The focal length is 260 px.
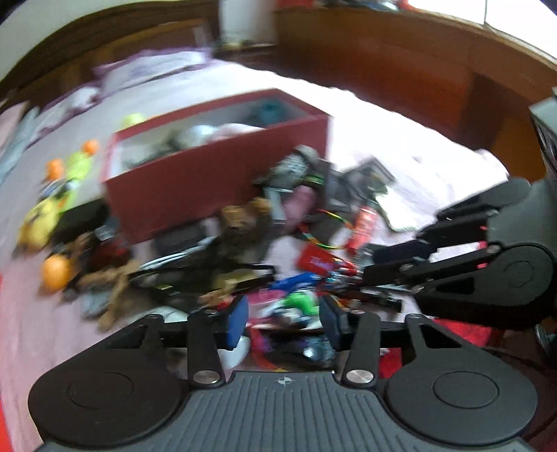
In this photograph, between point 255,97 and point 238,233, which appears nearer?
point 238,233

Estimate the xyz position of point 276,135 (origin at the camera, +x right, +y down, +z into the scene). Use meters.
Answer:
(-0.009, -0.115, 0.274)

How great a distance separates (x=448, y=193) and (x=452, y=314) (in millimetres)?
286

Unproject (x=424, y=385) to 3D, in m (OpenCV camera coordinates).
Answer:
(0.035, 0.037, 0.051)

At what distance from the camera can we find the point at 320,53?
144.5cm

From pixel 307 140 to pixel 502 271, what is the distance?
0.256m

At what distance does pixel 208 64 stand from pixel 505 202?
61.36 inches

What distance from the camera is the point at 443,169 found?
372 mm

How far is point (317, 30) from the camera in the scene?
4.429 feet

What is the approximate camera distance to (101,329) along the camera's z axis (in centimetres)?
20.0

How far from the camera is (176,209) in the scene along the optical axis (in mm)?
278

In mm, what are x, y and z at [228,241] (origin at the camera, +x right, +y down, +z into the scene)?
(-49, 2, 226)

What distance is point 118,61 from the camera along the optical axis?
113.6cm

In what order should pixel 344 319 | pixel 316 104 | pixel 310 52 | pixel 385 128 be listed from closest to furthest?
1. pixel 344 319
2. pixel 385 128
3. pixel 316 104
4. pixel 310 52

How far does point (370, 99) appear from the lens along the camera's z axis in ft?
4.385

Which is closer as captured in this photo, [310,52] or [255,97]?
[255,97]

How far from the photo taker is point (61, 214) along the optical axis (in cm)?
31.1

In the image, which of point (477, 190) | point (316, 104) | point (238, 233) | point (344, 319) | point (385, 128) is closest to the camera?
point (344, 319)

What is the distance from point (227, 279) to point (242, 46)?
183.9cm

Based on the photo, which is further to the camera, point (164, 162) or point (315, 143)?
point (315, 143)

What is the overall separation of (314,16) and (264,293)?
192.0 centimetres

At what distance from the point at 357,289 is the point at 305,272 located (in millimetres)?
52

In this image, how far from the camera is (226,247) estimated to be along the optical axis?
0.788 feet
